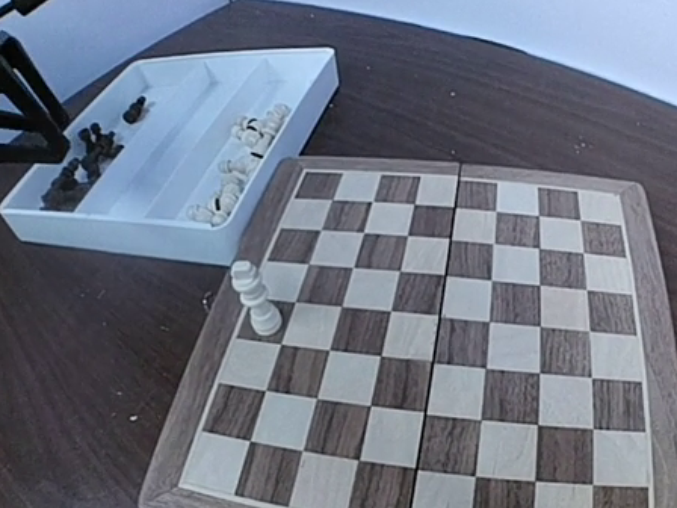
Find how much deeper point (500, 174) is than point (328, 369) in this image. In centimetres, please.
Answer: 8.6
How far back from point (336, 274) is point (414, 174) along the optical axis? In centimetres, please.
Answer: 5.3
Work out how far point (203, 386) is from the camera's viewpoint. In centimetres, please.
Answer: 28.4
